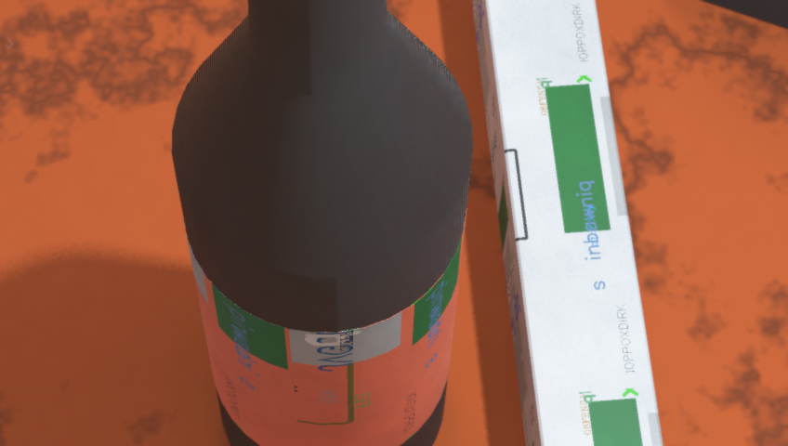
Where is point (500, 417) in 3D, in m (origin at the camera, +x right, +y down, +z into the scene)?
(0.036, 0.065, 0.664)

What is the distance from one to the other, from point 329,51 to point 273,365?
0.454 feet

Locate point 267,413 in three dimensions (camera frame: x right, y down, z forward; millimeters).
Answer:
(-37, 56, 584)

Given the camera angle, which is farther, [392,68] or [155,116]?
[155,116]

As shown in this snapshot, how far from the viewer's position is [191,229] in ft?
1.65

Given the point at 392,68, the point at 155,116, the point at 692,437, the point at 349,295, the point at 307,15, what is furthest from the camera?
the point at 155,116

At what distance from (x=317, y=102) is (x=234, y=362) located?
0.448 ft

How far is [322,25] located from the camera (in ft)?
1.38

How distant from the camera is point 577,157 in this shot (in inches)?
25.88

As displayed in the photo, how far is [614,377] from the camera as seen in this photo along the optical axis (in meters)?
0.62

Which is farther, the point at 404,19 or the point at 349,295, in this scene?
the point at 404,19

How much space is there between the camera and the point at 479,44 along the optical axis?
0.71 m

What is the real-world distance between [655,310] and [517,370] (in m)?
0.05

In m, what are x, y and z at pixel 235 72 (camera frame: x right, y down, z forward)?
(-0.037, -0.035, 0.458)

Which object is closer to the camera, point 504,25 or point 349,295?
point 349,295

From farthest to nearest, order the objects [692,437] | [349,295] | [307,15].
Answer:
[692,437], [349,295], [307,15]

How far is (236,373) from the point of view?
56.9cm

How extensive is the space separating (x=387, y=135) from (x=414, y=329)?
91 millimetres

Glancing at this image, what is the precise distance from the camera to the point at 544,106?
26.20 inches

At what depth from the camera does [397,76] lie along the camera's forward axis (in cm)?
45.6

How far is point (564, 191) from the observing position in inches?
25.66

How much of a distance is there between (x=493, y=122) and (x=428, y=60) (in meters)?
0.21

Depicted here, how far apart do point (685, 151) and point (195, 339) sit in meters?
0.19
